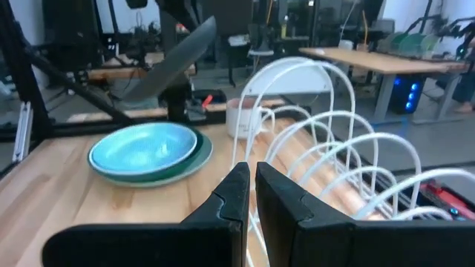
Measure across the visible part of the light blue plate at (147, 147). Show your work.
Physical size ~ 22.0 cm
Edge pixels: (89, 157), (196, 140)
Size in pixels = sqrt((196 - 89)**2 + (157 - 140)**2) = 108 px
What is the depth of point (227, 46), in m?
4.098
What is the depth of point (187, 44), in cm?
31.0
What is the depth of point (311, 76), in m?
0.426
